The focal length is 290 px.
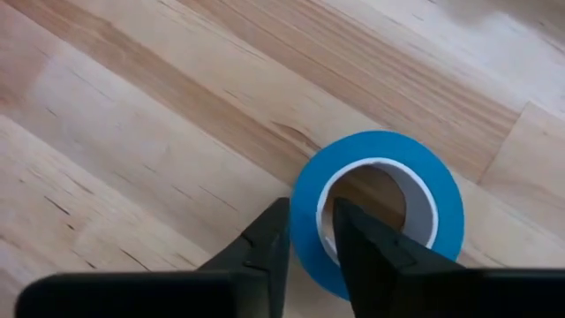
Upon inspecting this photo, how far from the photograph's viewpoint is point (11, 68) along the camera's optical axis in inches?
5.15

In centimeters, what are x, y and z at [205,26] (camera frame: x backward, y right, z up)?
(-12.9, -3.7, 6.0)

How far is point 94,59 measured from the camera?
0.130 m

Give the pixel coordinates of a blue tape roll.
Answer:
(380,212)

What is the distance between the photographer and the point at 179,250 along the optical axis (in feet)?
0.404

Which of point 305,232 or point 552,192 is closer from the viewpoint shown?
point 305,232

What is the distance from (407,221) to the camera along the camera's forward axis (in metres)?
0.117

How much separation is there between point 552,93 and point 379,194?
0.086 meters

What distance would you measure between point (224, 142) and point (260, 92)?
2.7 centimetres

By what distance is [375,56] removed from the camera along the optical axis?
12.6cm

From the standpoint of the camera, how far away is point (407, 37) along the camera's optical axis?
12.6cm

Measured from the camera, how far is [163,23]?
13.0cm

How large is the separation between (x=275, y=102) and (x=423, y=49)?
2.70 inches

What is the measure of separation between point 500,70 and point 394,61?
4.6cm

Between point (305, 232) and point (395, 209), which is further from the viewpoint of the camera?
point (395, 209)

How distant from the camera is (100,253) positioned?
124 mm

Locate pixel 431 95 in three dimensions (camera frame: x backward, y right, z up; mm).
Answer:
(-124, 62, 27)
